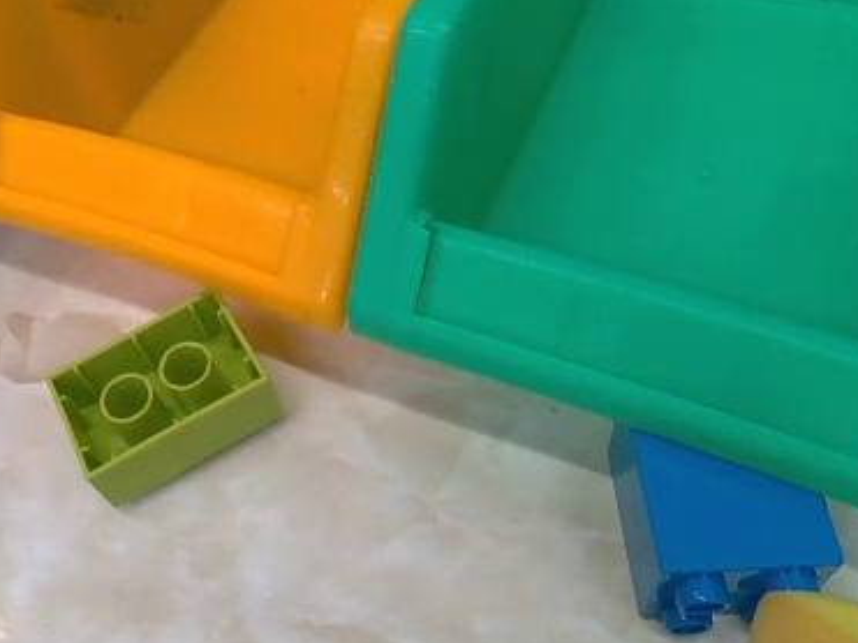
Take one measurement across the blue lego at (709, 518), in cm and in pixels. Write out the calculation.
Real size: about 3.7 cm
Edge pixels: (625, 536), (820, 496)
Size in the image = sqrt((820 - 625)^2 + (536 - 496)^2) = 199 px
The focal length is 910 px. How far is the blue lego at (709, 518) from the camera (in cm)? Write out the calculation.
Distance = focal length * real size / size in the image = 910 * 3.7 / 199 = 16.9 cm
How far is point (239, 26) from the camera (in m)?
0.311
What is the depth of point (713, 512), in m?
0.169
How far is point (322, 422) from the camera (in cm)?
22.9
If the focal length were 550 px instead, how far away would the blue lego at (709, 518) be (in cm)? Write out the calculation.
Distance = focal length * real size / size in the image = 550 * 3.7 / 199 = 10.2 cm
